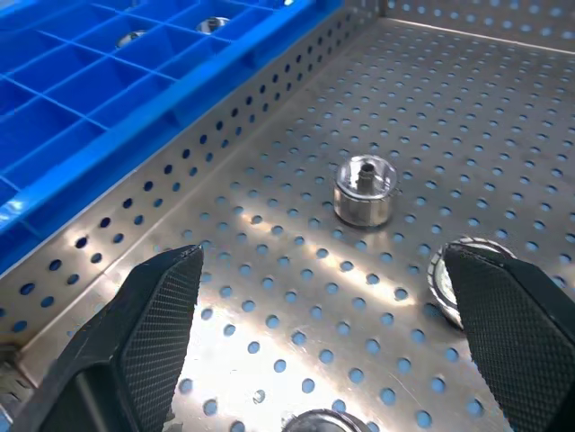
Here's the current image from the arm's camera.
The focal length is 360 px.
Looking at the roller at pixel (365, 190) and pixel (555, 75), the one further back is pixel (555, 75).
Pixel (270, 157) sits 27.2 cm from the camera.
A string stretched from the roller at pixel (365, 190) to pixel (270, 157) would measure 8.9 cm.
